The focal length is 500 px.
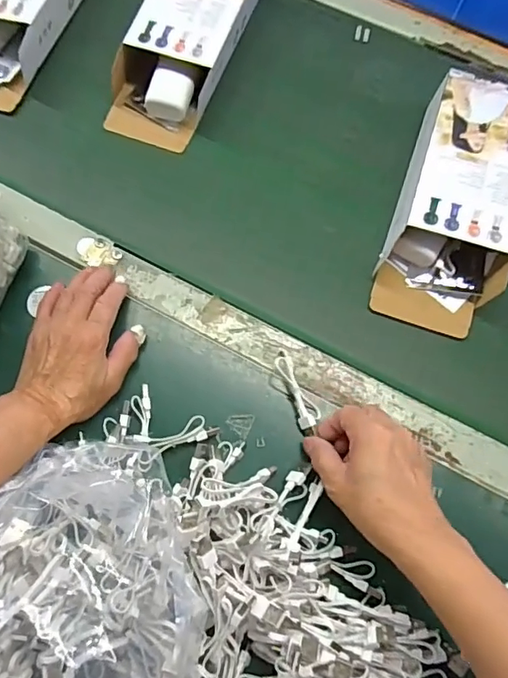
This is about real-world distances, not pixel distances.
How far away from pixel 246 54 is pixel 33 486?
0.52m

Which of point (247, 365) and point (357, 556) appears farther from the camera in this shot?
point (247, 365)

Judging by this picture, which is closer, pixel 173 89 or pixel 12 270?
pixel 12 270

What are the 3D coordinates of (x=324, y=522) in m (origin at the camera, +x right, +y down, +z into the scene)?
(0.054, 0.145, 0.389)

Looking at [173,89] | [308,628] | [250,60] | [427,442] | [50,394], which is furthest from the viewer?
[250,60]

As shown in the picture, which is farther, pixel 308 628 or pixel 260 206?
pixel 260 206

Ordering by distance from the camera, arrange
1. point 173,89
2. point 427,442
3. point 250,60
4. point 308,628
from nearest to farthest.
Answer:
point 308,628
point 427,442
point 173,89
point 250,60

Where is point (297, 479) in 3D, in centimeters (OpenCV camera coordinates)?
(3.4, 11.6, 40.4)

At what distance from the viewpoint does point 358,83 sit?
0.60 m

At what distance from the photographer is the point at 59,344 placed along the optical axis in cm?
40.2

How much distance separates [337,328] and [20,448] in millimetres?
338

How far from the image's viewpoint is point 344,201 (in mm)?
541

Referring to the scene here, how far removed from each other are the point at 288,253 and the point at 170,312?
0.15m

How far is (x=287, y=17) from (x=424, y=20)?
0.16m

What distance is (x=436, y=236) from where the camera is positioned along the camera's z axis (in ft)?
1.60

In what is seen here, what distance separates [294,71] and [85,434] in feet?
1.54

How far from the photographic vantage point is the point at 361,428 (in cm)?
36.9

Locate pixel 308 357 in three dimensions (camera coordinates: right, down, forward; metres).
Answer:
(0.048, 0.019, 0.466)

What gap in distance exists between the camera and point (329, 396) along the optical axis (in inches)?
17.79

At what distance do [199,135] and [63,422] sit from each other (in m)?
0.34

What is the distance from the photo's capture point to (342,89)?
60.0 centimetres

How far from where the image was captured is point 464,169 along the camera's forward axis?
19.74 inches

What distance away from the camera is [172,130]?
55.8 centimetres
